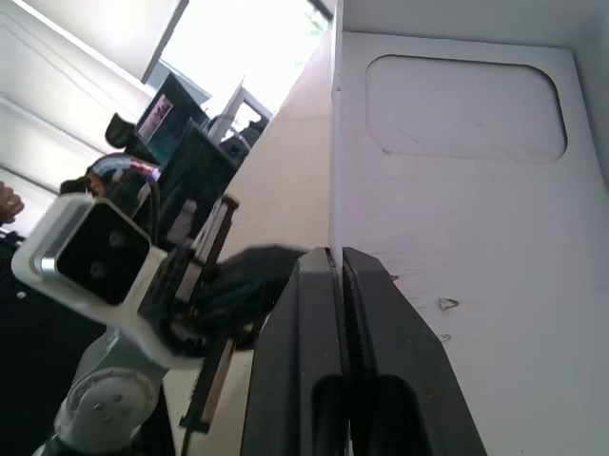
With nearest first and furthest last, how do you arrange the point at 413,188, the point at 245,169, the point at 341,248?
the point at 341,248 → the point at 413,188 → the point at 245,169

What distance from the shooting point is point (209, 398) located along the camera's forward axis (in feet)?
0.600

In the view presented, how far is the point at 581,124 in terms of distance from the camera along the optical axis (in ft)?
0.529

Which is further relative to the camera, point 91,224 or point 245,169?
point 245,169

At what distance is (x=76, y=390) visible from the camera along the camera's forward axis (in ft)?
0.756

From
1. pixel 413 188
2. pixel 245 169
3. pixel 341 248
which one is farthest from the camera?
pixel 245 169

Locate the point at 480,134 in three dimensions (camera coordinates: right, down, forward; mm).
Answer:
(77, -40, 158)

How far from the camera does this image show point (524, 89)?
167 millimetres

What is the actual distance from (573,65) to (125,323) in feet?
0.799

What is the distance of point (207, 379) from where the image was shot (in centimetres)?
18.5

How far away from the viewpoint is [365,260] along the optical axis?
0.083m

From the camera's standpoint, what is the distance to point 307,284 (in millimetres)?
74

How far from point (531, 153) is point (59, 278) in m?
0.205

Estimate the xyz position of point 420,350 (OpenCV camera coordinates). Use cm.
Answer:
(2.0, 2.1, 6.3)

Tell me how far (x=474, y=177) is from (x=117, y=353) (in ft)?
0.729

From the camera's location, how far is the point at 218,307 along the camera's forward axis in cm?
18.4

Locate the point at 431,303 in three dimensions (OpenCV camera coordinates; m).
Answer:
(0.044, 0.025, 0.125)

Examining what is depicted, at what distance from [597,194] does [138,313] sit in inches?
8.24

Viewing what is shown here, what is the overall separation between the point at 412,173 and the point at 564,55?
10.0 cm

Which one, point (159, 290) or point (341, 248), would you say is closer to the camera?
point (341, 248)

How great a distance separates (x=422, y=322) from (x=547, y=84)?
15.7 centimetres

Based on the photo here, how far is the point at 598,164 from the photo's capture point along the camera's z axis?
155mm

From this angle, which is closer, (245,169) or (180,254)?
(180,254)
